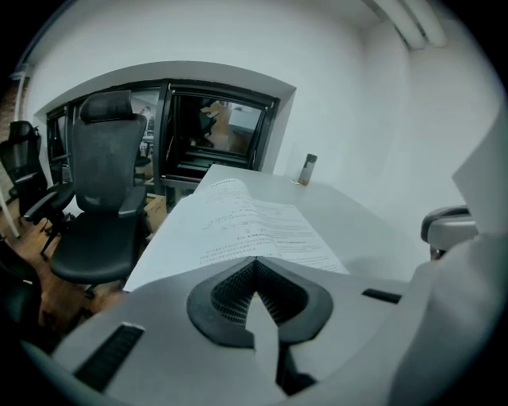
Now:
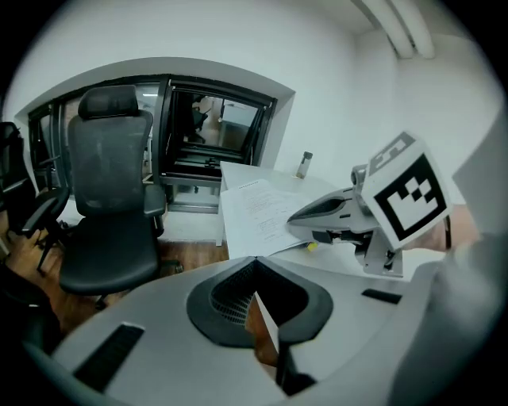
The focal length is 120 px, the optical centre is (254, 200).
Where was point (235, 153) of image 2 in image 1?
[240, 158]
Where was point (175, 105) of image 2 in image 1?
[177, 108]
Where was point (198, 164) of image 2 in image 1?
[201, 168]
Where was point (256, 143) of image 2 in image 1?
[258, 147]
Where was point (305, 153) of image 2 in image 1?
[309, 155]
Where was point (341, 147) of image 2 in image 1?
[352, 150]
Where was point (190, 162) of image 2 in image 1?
[194, 165]
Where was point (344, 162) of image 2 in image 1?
[355, 168]
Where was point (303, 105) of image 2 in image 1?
[306, 102]
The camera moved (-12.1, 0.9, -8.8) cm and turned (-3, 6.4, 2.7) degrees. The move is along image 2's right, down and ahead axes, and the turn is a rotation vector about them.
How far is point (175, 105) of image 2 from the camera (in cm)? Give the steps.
Match in image 1: (177, 108)
Lens distortion: too large to triangulate
Depth ≈ 77.7 cm
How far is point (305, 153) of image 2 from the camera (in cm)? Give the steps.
Match in image 1: (309, 155)
Lens distortion: too large to triangulate
Depth ≈ 78.9 cm
